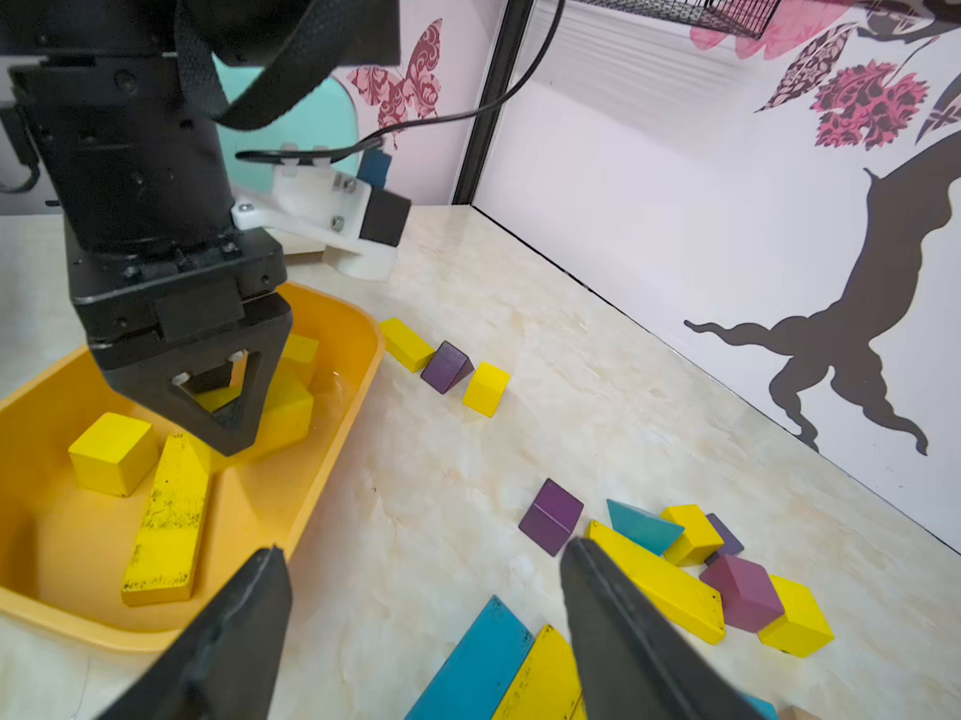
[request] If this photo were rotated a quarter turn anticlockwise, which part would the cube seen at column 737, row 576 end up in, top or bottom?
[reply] top
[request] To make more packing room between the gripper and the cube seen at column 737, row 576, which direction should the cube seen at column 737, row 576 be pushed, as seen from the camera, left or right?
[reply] right
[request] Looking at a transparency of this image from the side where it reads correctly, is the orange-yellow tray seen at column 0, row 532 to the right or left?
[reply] left
